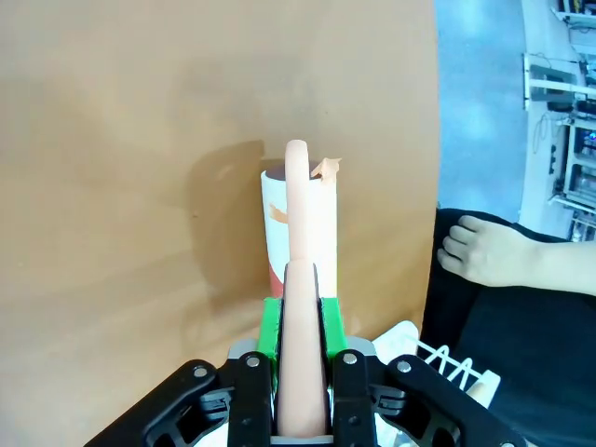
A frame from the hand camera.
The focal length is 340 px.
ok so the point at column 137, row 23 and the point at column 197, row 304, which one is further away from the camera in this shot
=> point at column 197, row 304
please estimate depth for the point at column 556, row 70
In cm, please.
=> 208.6
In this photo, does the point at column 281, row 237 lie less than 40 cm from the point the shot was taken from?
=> Yes
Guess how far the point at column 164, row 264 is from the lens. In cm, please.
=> 19.4
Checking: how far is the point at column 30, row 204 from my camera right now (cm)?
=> 13.7
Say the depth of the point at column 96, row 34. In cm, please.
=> 13.1
